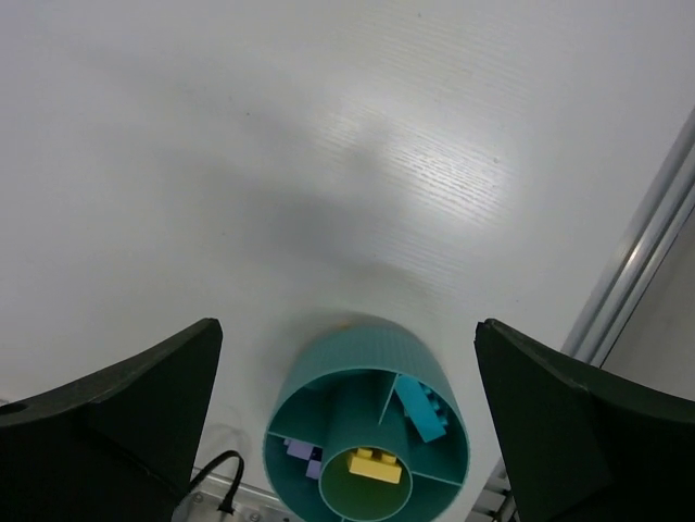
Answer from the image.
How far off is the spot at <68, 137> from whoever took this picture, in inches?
Approx. 13.5in

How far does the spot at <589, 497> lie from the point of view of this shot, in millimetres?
Approx. 79mm

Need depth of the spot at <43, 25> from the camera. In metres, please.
Approx. 0.323m

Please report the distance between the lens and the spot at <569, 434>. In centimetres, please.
Approx. 8.6cm

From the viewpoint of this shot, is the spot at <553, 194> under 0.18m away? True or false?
False

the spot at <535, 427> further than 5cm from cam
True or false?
True

